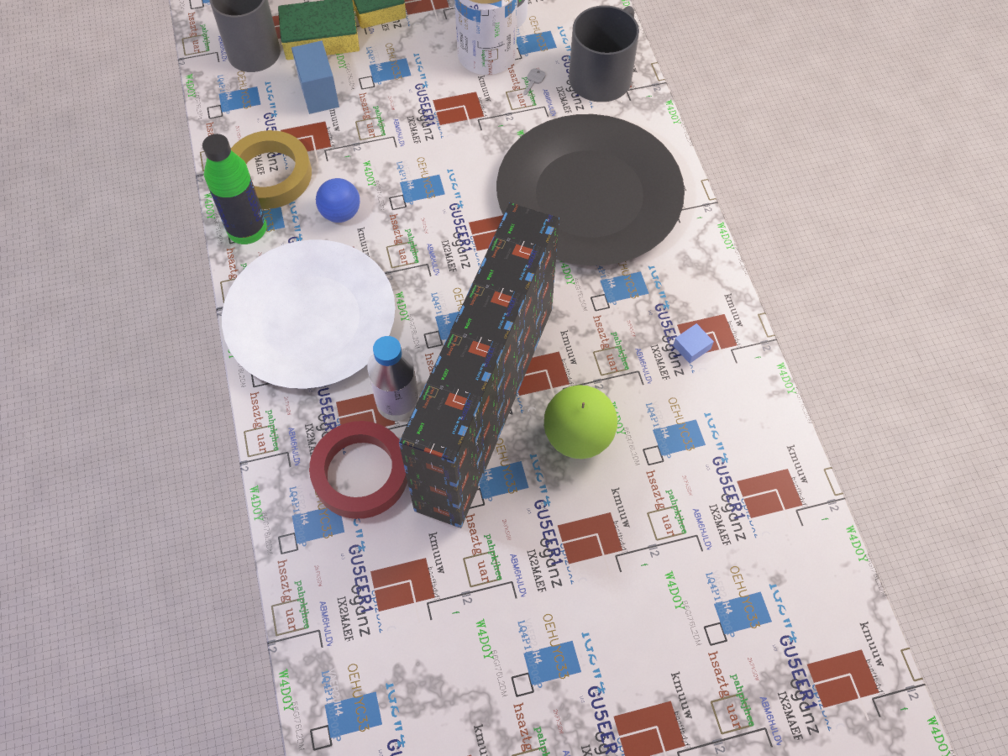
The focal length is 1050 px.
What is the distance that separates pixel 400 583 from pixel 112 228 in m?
1.336

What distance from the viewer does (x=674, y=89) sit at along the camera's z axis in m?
2.325

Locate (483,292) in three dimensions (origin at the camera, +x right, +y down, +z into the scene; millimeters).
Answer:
(-21, -88, 1081)

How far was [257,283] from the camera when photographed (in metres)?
1.300

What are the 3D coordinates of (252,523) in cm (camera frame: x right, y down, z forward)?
(-28.1, 16.3, 117.1)

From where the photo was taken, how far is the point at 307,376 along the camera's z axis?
4.066ft

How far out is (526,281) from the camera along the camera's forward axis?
1.087 metres

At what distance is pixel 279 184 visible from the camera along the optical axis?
1.355 metres

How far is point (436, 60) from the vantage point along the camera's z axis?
1484 mm

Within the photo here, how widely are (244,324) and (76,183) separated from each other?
3.783ft

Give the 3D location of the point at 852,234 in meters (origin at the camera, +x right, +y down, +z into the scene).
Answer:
(0.713, -0.293, 2.148)

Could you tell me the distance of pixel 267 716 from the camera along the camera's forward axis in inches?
67.49

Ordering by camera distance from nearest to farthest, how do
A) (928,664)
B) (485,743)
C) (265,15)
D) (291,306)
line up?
(485,743) < (291,306) < (265,15) < (928,664)

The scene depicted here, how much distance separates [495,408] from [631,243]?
0.334 metres

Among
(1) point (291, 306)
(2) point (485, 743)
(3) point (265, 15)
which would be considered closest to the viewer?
(2) point (485, 743)

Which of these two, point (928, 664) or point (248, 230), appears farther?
point (928, 664)

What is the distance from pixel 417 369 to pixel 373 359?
0.407 ft

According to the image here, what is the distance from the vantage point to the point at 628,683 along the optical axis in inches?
42.98

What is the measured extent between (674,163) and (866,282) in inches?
34.55

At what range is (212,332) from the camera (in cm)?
204.3

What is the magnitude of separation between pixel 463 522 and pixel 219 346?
3.354 feet

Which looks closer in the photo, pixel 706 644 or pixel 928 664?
pixel 706 644

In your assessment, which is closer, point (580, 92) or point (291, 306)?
point (291, 306)
